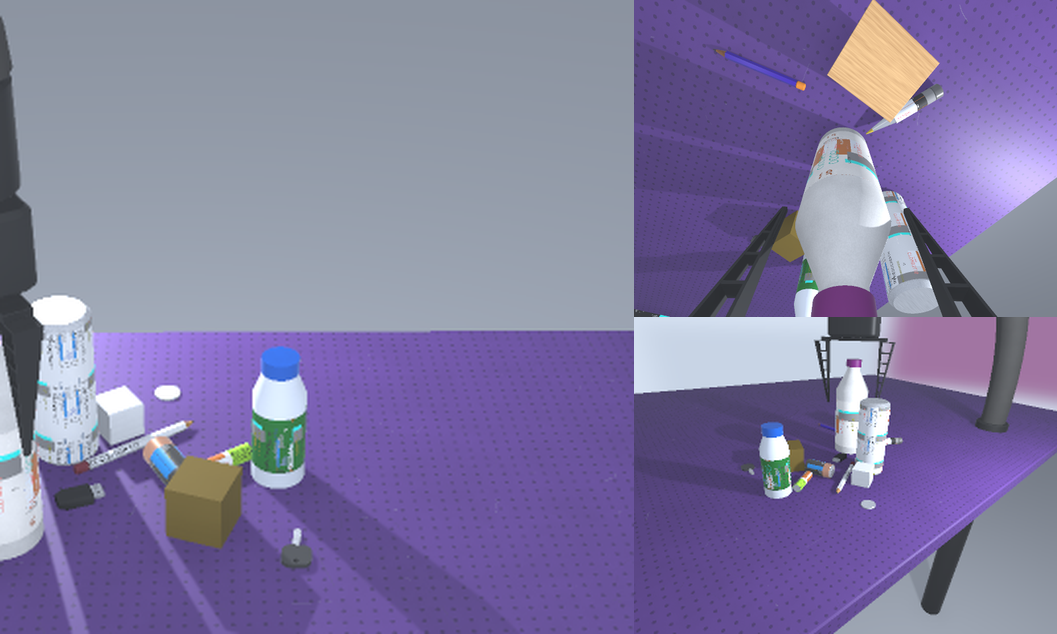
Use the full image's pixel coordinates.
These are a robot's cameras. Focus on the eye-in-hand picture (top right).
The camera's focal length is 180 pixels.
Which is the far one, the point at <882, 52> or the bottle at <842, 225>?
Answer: The point at <882, 52>.
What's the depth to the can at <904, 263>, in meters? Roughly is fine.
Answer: 0.17 meters.
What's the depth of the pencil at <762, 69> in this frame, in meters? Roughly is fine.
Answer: 0.19 meters.
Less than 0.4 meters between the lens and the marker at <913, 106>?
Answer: Yes.
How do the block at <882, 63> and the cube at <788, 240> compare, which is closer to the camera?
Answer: The block.
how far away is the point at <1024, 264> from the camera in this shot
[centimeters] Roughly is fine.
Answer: 181 centimeters.
